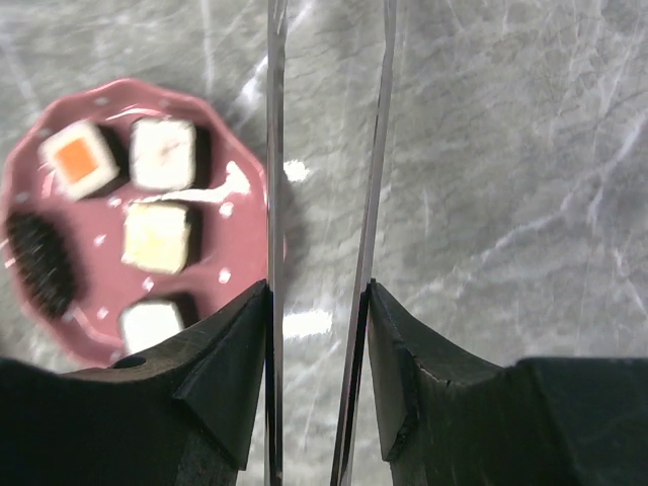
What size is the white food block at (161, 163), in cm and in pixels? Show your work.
Actual size ≈ 4.0 cm
Opposite edges: (161, 190), (163, 119)
Size in the image = √((163 − 161)² + (190 − 119)²) = 71 px
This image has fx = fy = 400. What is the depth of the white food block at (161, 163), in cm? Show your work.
Distance = focal length × actual size / size in the image = 400 × 4.0 / 71 = 22.5 cm
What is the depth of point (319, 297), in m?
0.262
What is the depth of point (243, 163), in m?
0.240
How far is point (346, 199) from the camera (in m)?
0.249
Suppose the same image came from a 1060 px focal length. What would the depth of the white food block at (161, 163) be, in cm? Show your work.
Distance = focal length × actual size / size in the image = 1060 × 4.0 / 71 = 59.7 cm
